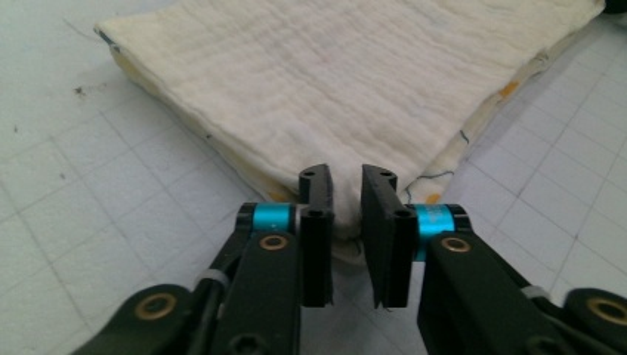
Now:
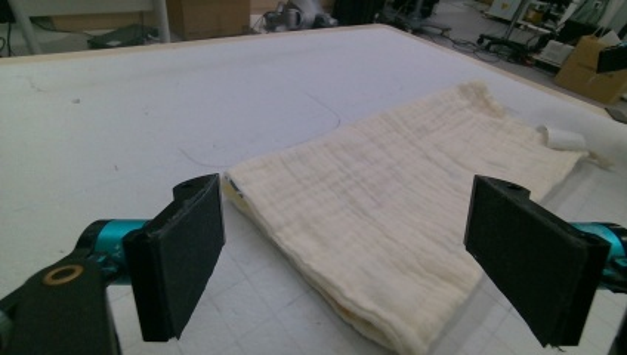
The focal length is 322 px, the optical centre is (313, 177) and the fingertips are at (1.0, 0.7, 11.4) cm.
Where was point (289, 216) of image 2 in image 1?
[192, 71]
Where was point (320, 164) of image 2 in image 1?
[242, 8]
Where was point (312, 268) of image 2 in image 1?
[225, 129]
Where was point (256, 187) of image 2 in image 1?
[139, 35]
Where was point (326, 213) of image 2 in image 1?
[247, 70]
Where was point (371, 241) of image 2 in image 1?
[307, 105]
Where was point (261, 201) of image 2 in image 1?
[146, 51]
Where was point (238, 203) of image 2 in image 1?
[118, 61]
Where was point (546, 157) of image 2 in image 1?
[569, 0]
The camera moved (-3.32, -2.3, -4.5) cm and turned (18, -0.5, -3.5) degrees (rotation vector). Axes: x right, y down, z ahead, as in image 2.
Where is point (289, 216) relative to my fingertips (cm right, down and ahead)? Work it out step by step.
Same point in image 1: (192, 71)
Lens distortion: small
Corrected for the turn = (192, 71) rotated by (-18, 0.5, 3.5) degrees = (205, 169)
Shift in x = 205 − 289 = -84 px
Pixels from centre = 205 − 313 = -108 px
Depth = (focal length × move right − pixels from centre × move ahead) / shift = (322 × (-3.32) − (-108) × (-4.5)) / (-84) = (-1069.04 − 486) / (-84) = -1555.04 / (-84) = 18.5 cm
Right of the camera = (x − centre x) × depth / focal length = (289 − 313) × 18.5 / 322 = -1.4 cm
Down from the camera = (y − centre y) × depth / focal length = (216 − 177) × 18.5 / 322 = 2.2 cm
From the fingertips = (right, down, depth) − fingertips = (-1.4, 2.2, 18.5) − (1.0, 0.7, 11.4) = (-2.4, 1.5, 7.1) cm
Between the fingers? no
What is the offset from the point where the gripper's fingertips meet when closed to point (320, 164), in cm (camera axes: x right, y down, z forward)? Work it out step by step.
Same point in image 1: (242, 8)
Lens distortion: small
Corrected for the turn = (242, 8) rotated by (-18, 0.5, 3.5) degrees = (259, 119)
Shift in x = 259 − 320 = -61 px
Pixels from centre = 259 − 313 = -54 px
Depth = (focal length × move right − pixels from centre × move ahead) / shift = (322 × (-3.32) − (-54) × (-4.5)) / (-61) = (-1069.04 − 243) / (-61) = -1312.04 / (-61) = 21.5 cm
Right of the camera = (x − centre x) × depth / focal length = (320 − 313) × 21.5 / 322 = 0.5 cm
Down from the camera = (y − centre y) × depth / focal length = (164 − 177) × 21.5 / 322 = -0.9 cm
From the fingertips = (right, down, depth) − fingertips = (0.5, -0.9, 21.5) − (1.0, 0.7, 11.4) = (-0.5, -1.6, 10.1) cm
Between the fingers? no
